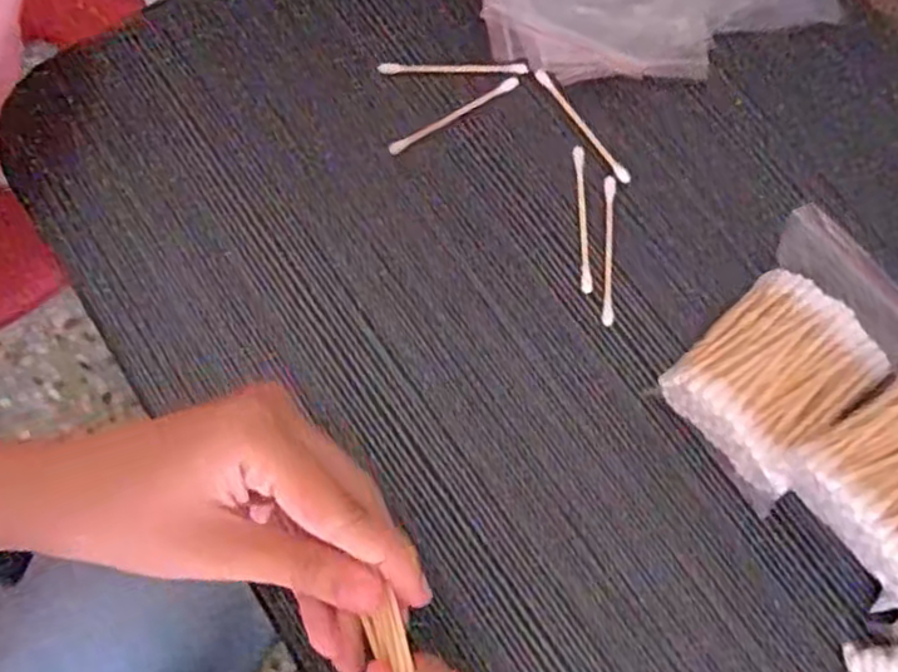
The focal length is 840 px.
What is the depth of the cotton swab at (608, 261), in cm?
37.5
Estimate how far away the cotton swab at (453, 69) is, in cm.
40.3
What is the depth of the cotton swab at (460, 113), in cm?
39.5
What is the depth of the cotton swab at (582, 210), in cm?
37.8
